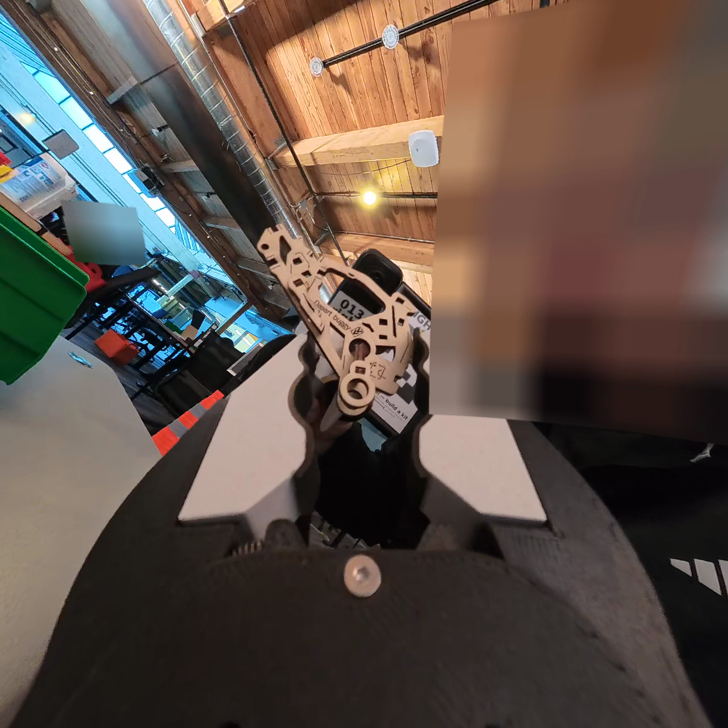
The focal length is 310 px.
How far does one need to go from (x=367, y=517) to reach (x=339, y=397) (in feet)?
1.011

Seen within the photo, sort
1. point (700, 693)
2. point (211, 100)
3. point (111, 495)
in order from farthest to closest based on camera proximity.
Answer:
1. point (211, 100)
2. point (111, 495)
3. point (700, 693)

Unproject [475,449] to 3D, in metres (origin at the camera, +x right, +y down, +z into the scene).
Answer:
(0.028, 0.021, 0.076)

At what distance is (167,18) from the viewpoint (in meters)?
2.570

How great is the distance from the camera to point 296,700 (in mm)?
38

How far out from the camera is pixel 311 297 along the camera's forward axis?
0.437 ft

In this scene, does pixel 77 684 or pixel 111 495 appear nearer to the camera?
pixel 77 684

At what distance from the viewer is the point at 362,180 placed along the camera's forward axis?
3.578 metres

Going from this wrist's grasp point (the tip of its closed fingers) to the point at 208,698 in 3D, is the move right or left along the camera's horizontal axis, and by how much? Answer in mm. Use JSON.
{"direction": "left", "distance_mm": 19}

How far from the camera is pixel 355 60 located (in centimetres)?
265.8

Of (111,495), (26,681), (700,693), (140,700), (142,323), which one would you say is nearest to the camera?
(140,700)

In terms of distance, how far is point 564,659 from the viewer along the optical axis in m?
0.041

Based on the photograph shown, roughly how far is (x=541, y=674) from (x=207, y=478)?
0.067 metres

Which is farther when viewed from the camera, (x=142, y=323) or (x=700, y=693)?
(x=142, y=323)

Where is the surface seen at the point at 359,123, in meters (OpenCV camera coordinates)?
(-0.048, -2.435, 3.086)

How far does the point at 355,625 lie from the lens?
0.044m

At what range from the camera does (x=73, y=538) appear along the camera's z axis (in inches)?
6.61

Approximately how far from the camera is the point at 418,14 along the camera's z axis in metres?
2.177

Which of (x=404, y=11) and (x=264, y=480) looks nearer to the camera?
(x=264, y=480)

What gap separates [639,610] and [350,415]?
9.7 cm

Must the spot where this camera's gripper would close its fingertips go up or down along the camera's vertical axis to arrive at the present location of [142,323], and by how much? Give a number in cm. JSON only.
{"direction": "up", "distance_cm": 61.2}

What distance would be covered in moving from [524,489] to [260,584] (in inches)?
2.16

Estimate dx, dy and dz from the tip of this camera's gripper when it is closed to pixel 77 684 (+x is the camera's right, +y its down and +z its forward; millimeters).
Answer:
(-39, 59, -110)

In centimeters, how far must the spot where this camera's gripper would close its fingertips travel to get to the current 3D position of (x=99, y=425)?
32.0

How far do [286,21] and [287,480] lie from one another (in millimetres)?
4165

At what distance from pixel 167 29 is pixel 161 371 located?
10.270 ft

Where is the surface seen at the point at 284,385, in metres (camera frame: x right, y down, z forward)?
(-0.025, 0.007, 0.097)
